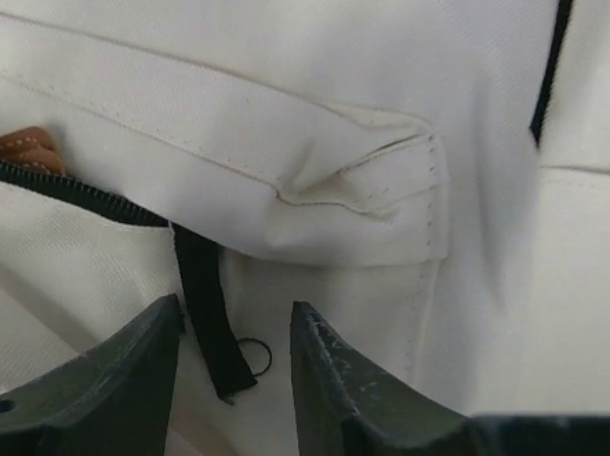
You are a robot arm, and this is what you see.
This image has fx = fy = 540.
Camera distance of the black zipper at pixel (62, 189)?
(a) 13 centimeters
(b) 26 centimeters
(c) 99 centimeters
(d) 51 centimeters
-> a
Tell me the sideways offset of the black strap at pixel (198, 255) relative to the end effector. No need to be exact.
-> Left: 1 centimeter
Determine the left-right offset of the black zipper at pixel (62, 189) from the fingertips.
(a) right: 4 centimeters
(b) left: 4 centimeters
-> b
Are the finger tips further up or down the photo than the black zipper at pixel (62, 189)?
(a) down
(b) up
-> a
